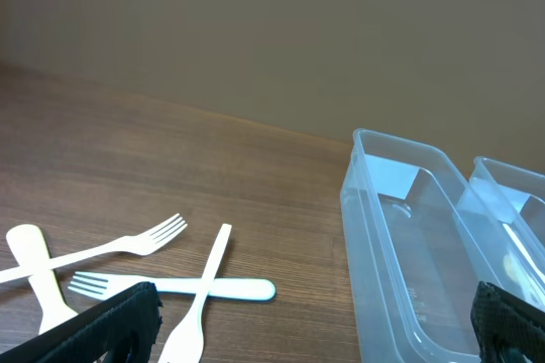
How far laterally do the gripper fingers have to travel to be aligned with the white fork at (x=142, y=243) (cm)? Left by 16.2 cm
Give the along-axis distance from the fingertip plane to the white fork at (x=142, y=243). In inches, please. 6.9 in
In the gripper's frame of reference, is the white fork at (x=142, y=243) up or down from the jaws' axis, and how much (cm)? Down by 11.2 cm
